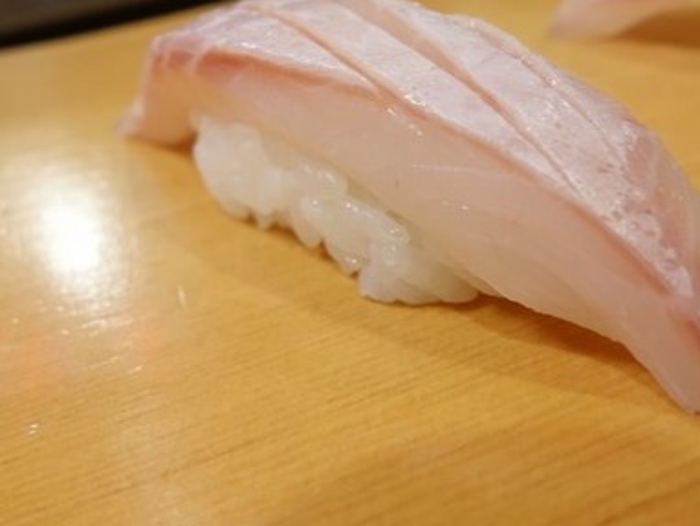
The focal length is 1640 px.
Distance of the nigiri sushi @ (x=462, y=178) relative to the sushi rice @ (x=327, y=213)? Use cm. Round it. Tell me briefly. Measured in 3D, the distance from the sushi rice @ (x=327, y=213) to the nigiri sushi @ (x=462, y=178) is 2 cm.
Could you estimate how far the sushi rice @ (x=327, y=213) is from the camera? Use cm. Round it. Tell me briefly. Measured from the camera, the sushi rice @ (x=327, y=213) is 18 cm away.
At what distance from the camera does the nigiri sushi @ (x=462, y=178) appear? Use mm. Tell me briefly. The camera is separated from the nigiri sushi @ (x=462, y=178) by 169 mm.
